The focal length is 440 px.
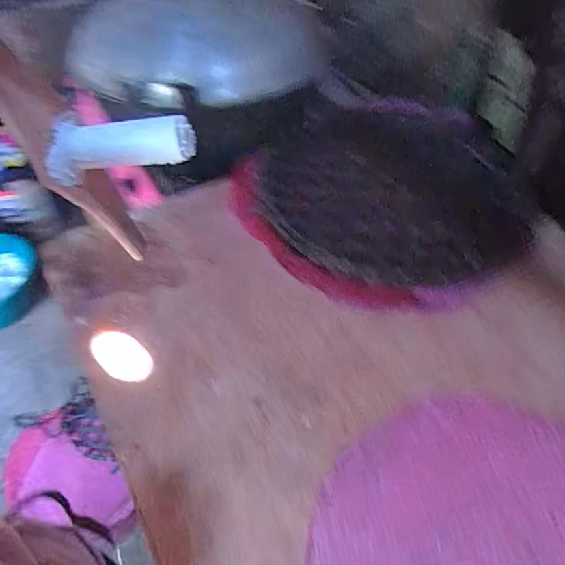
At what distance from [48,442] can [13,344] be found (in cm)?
43.0

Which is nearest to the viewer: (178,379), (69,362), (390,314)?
(178,379)

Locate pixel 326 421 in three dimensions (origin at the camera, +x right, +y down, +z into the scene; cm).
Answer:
(4.7, 15.0, 47.1)

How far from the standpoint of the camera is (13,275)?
5.881 feet

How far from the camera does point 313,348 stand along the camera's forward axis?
53.5cm

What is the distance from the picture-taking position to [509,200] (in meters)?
0.691

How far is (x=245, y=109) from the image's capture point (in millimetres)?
678

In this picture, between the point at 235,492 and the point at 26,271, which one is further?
the point at 26,271

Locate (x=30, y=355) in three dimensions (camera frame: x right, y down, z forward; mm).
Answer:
(-905, 263, 1570)

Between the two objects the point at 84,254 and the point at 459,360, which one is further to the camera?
the point at 84,254

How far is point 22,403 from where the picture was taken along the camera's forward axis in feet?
4.863

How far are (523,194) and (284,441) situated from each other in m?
0.544

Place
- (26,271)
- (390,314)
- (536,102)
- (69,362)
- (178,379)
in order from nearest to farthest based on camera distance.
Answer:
(178,379)
(390,314)
(536,102)
(69,362)
(26,271)

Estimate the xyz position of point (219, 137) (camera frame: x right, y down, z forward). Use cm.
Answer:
(-10.6, -24.5, 73.7)

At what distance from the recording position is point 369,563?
39.3 cm

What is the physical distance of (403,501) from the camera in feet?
1.397

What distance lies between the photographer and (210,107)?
67.0cm

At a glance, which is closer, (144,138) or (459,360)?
(144,138)

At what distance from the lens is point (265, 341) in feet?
1.746

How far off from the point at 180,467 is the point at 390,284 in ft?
1.085

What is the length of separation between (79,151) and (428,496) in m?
0.440

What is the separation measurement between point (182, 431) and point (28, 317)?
146.2cm

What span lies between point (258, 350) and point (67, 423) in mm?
1189
